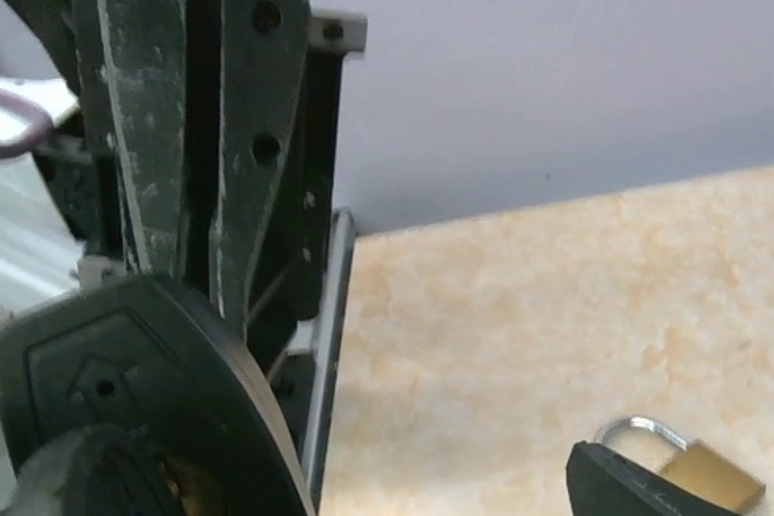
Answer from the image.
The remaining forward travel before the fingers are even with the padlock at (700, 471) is fourteen centimetres.
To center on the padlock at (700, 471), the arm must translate right.
